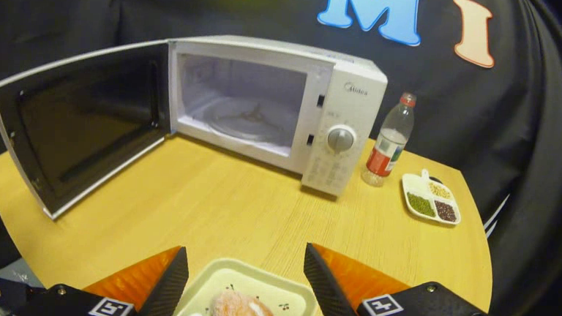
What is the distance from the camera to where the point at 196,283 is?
219mm

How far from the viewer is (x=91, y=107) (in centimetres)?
25.8

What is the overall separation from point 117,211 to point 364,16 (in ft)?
2.77

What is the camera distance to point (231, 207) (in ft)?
1.15

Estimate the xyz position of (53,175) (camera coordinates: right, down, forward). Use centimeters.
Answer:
(-32.4, 3.2, 21.7)

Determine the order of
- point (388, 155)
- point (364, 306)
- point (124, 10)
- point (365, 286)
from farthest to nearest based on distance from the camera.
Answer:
point (124, 10), point (388, 155), point (365, 286), point (364, 306)

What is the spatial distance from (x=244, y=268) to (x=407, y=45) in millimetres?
781

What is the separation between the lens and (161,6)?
2.150ft

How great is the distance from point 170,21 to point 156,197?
0.81 meters

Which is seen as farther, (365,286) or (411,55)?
(411,55)

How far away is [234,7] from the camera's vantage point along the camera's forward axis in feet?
2.16

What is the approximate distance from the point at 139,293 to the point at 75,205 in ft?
1.06

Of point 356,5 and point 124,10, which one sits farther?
point 124,10

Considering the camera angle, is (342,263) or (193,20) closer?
(342,263)

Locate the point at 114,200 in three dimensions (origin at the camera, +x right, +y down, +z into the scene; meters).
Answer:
(-0.261, 0.081, 0.298)

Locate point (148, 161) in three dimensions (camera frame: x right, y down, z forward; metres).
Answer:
(-0.254, 0.008, 0.399)

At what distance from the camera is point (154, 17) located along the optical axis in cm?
68.1

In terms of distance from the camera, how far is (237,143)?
1.453 feet

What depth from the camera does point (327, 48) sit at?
0.67 metres

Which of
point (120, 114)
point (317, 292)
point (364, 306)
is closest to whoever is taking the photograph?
point (364, 306)

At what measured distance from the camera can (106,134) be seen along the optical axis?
12.15 inches

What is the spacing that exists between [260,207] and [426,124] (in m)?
0.64

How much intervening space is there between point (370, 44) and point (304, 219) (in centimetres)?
62.6
